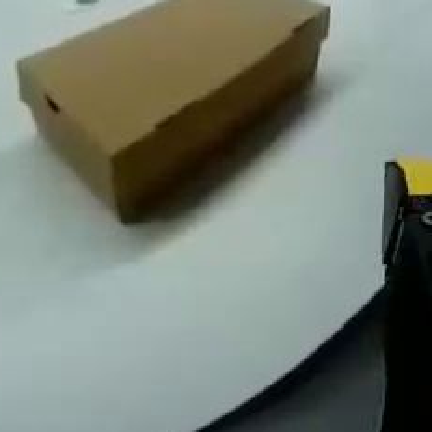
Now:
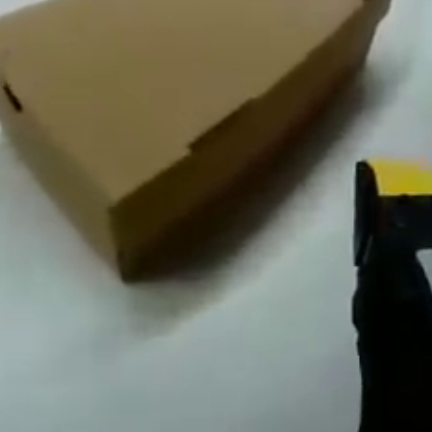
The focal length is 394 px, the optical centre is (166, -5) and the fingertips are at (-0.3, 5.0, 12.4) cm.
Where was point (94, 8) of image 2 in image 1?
[107, 43]
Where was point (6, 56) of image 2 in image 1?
[47, 78]
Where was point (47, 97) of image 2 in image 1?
[76, 99]
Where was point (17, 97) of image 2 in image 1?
[55, 103]
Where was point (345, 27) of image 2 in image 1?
[276, 51]
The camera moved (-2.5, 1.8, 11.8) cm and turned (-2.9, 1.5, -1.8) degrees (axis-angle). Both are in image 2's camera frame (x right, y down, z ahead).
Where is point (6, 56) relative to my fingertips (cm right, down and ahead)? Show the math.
Same point in image 1: (47, 78)
Lens distortion: too large to triangulate
Depth by eye ≈ 20.0 cm
Right of the camera ≈ -8.7 cm
Down from the camera ≈ 3.3 cm
From the fingertips = (right, down, depth) - fingertips = (-8.7, 3.3, 20.0) - (-0.3, 5.0, 12.4) = (-8.4, -1.7, 7.6) cm
Between the fingers? no
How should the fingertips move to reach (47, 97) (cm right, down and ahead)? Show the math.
Same point in image 1: (76, 99)
Lens distortion: too large to triangulate
Depth by eye ≈ 17.4 cm
Right of the camera ≈ -5.5 cm
Down from the camera ≈ 4.8 cm
From the fingertips = (right, down, depth) - fingertips = (-5.5, 4.8, 17.4) - (-0.3, 5.0, 12.4) = (-5.2, -0.2, 5.0) cm
Between the fingers? no
